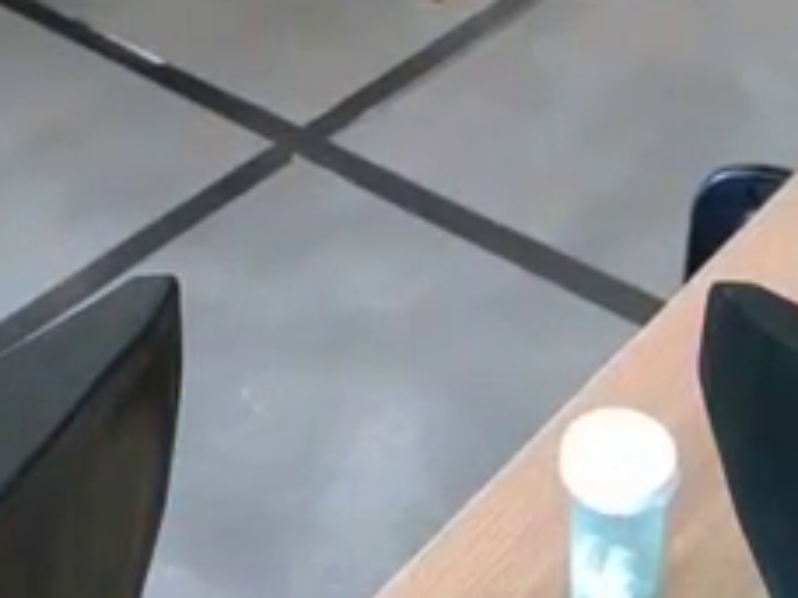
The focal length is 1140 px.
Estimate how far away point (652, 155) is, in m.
2.079
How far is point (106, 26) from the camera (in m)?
2.708
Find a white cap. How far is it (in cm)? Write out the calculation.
Pixel: (621, 459)
Edges: (561, 463), (673, 463)
Size in the image = 673 − 561 = 112 px
Actual size ≈ 2.6 cm
Depth = focal length × actual size / size in the image = 1140 × 2.6 / 112 = 26.5 cm
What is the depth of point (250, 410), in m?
1.677
